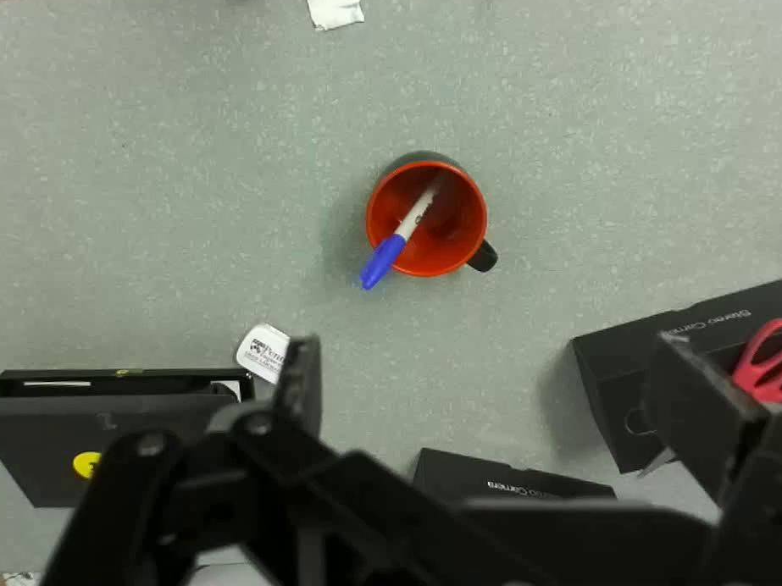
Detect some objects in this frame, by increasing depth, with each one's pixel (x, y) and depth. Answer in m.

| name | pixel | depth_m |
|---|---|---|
| blue marker | [383, 257] | 0.455 |
| red mug | [450, 235] | 0.513 |
| white eraser | [262, 351] | 0.593 |
| black camera box | [451, 479] | 0.618 |

